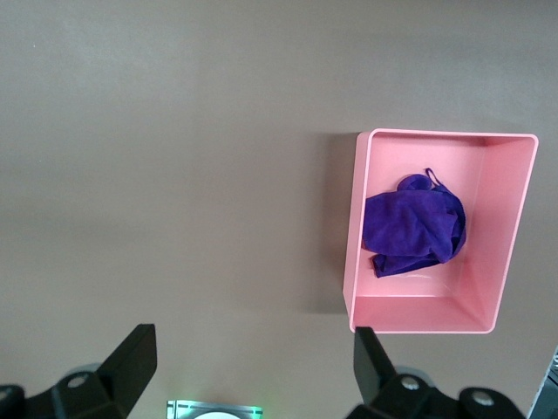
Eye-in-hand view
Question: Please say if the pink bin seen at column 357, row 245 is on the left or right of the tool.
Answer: The lateral correction needed for the pink bin seen at column 357, row 245 is to the right.

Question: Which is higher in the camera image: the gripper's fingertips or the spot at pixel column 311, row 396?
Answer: The gripper's fingertips are higher in the camera image.

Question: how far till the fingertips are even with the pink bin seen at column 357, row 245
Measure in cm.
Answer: The along-axis distance from the fingertips to the pink bin seen at column 357, row 245 works out to 35.3 centimeters.

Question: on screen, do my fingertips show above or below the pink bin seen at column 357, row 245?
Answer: The fingertips appear below the pink bin seen at column 357, row 245 in the picture.

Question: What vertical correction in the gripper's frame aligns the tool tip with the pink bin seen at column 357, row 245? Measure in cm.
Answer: The gripper's vertical error to the pink bin seen at column 357, row 245, expressed in its own frame, is 3.5 centimeters down.

